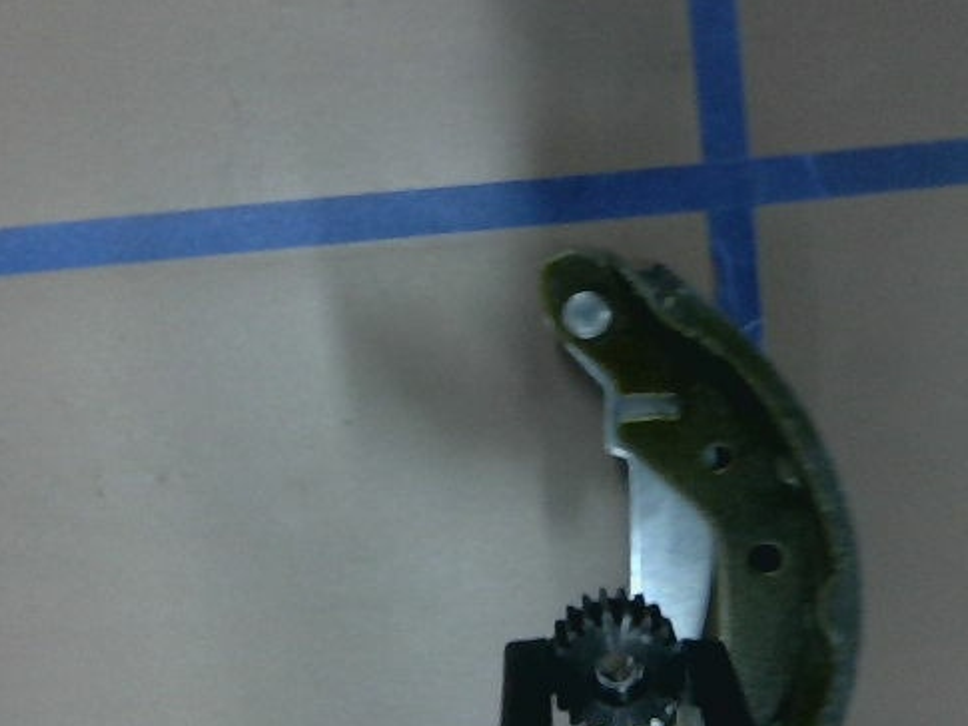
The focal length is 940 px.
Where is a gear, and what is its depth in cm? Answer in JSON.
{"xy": [619, 663], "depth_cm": 15.2}
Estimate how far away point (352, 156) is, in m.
0.197
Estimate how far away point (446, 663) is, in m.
0.230
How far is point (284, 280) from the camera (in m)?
0.202
